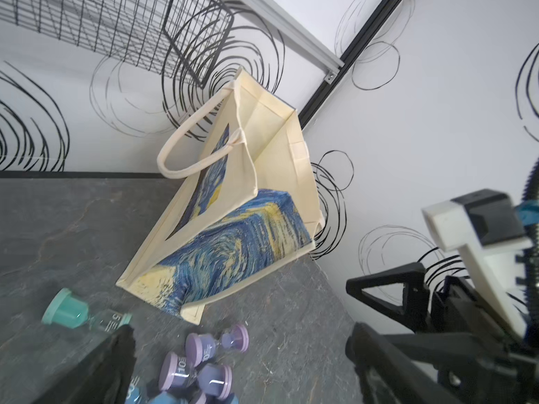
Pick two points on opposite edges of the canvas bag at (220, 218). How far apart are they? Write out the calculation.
Physical size ≈ 42.2 cm
Endpoints: (152, 305), (298, 122)
Apparent size = sqrt((298 - 152)^2 + (305 - 122)^2) = 234 px
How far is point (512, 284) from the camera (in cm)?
16.3
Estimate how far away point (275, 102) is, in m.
0.486
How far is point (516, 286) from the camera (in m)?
0.163
